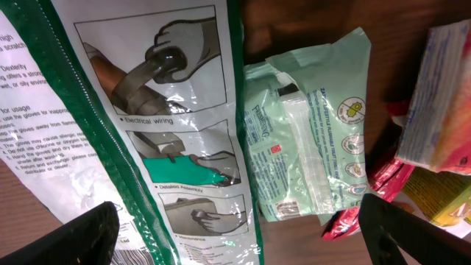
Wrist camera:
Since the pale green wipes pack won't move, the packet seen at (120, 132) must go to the right in the image to meet it.
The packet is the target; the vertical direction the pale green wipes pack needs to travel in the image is down.
